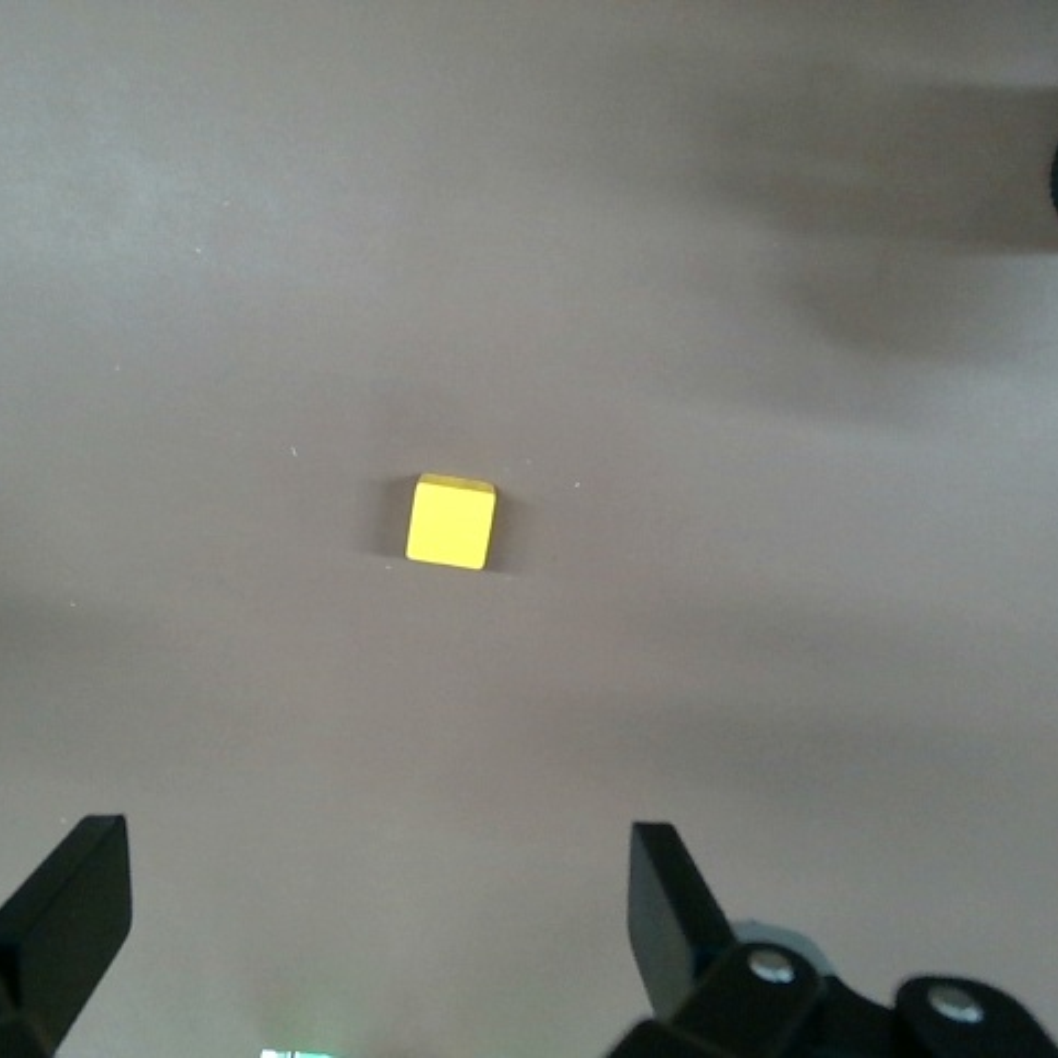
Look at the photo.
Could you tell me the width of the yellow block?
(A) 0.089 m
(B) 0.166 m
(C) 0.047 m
C
